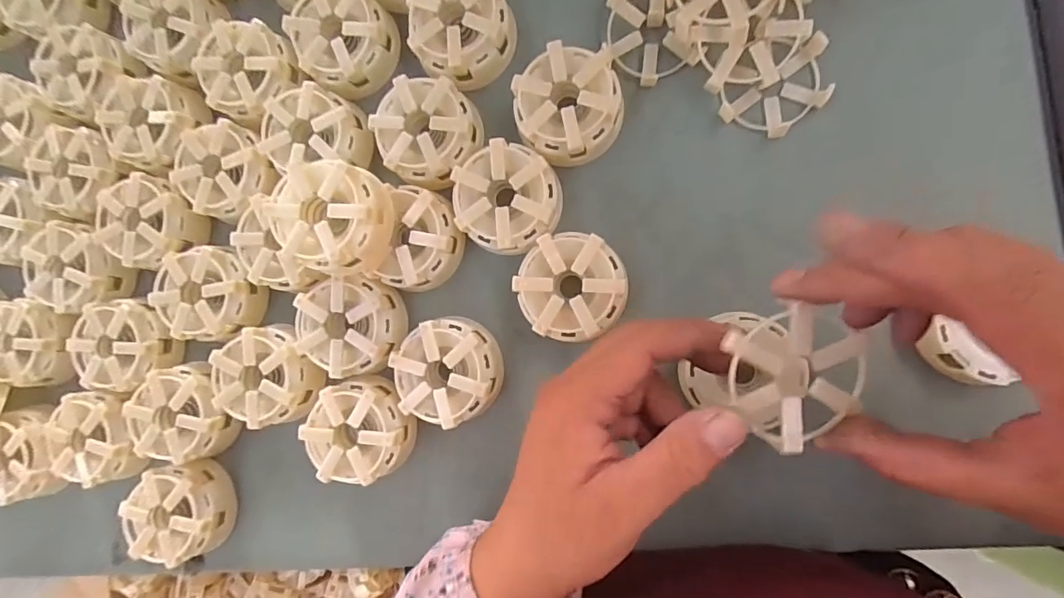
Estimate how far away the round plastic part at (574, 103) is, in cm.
29.5
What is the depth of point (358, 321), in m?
0.301
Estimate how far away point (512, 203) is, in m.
0.284
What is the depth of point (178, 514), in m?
0.322
